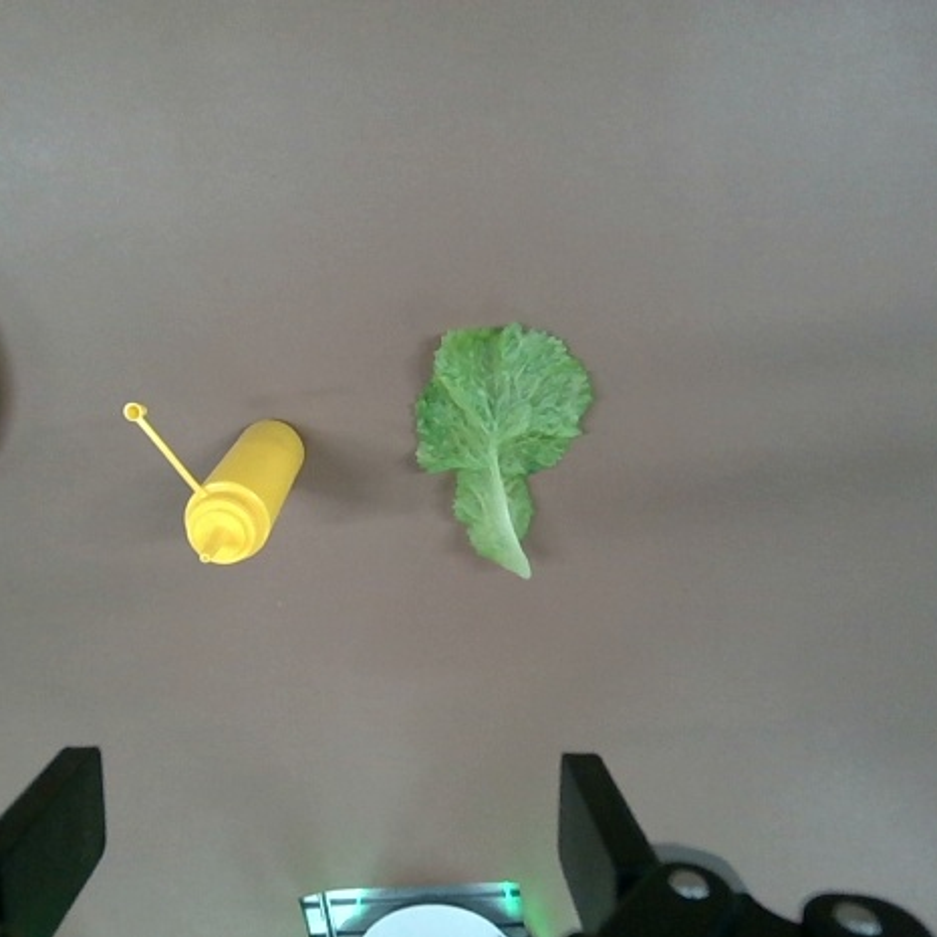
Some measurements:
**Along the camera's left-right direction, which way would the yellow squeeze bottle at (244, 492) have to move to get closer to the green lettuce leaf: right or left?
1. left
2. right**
2

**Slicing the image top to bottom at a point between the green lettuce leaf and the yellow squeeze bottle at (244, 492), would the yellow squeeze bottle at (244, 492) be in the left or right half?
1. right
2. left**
2

